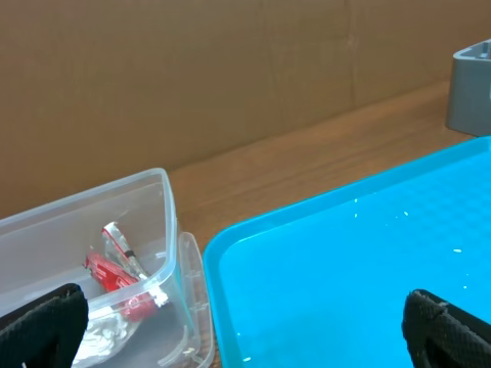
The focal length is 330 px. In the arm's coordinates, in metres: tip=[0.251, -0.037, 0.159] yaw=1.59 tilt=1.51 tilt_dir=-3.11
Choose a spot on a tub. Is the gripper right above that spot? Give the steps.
Tub: pixel (40, 221)
Where the gripper would land: below the picture
Gap right in the picture ≈ -0.248 m
Gap up in the picture ≈ 0.224 m
Picture right, in the arm's axes = (cos(yaw), sin(yaw)) = (cos(1.59), sin(1.59)) = (-0.019, 1.000)
Picture up, in the arm's axes = (-sin(yaw), cos(yaw)) = (-1.000, -0.019)
Move = gap right × picture right + gap up × picture up = -0.248 × (-0.019, 1.000) + 0.224 × (-1.000, -0.019) = (-0.219, -0.252) m
Target = tip + move = (0.251, -0.037) + (-0.219, -0.252) = (0.032, -0.289) m
Distance to move = √((-0.219)² + (-0.252)²) = 0.334 m
Lined up (within 0.02 m)? 0.334 ≥ 0.02, so no
